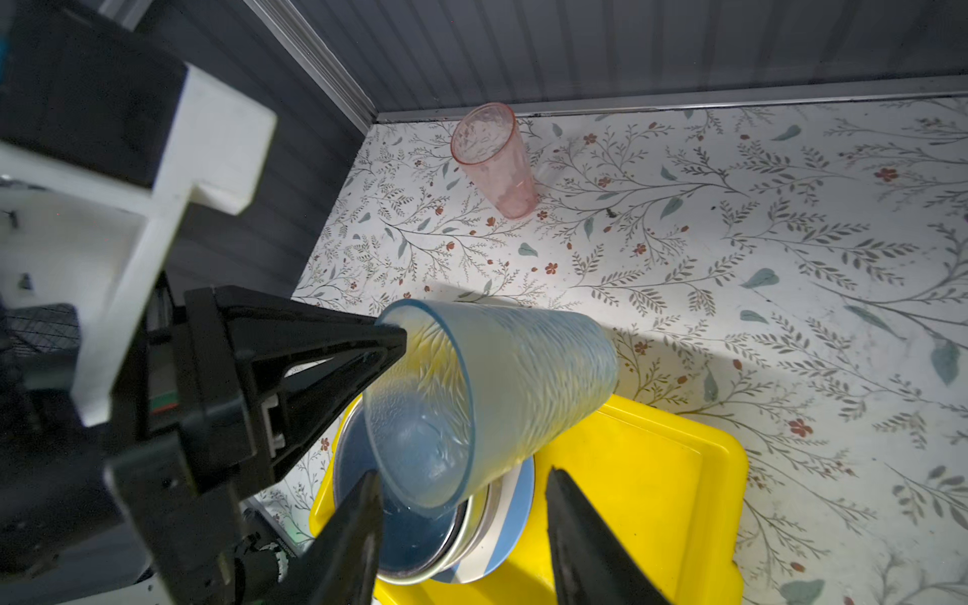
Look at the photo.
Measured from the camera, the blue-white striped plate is 33 centimetres away.
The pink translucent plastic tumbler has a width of 8 centimetres.
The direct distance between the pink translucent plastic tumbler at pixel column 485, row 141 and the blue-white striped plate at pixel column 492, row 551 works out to 44 centimetres.
